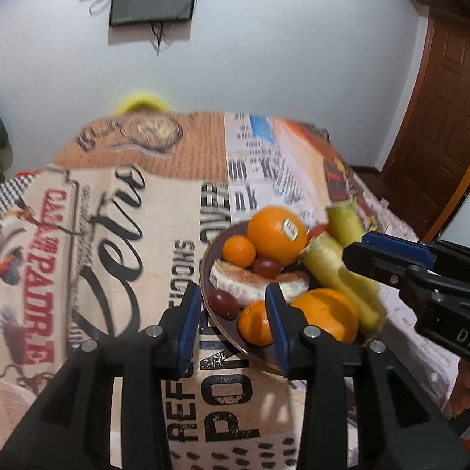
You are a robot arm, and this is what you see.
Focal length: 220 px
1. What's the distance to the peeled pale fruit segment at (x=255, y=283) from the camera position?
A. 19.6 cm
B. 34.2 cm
A. 19.6 cm
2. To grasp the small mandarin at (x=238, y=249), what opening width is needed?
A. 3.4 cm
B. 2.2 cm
A. 3.4 cm
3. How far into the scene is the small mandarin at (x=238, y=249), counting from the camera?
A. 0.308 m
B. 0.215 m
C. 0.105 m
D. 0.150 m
B. 0.215 m
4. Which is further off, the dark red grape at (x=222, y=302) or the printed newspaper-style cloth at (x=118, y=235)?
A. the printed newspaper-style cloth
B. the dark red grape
A. the printed newspaper-style cloth
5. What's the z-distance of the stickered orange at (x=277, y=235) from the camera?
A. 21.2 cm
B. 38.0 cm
A. 21.2 cm
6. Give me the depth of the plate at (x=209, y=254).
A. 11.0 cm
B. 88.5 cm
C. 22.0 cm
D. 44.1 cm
C. 22.0 cm
